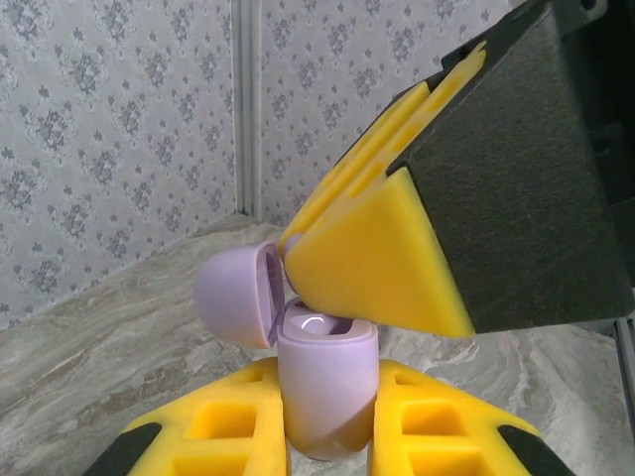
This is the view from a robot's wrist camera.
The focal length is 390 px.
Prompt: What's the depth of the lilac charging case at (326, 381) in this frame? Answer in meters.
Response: 0.069 meters.

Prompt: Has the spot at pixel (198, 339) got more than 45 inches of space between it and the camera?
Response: Nope.

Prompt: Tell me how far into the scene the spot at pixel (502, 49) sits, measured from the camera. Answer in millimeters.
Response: 68 millimeters.

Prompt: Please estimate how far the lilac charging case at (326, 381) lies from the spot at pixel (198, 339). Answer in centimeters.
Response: 47.6 centimeters.

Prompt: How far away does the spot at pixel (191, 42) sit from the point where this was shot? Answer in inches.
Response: 25.8 inches.

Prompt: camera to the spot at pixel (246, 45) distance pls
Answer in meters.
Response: 0.734 meters.

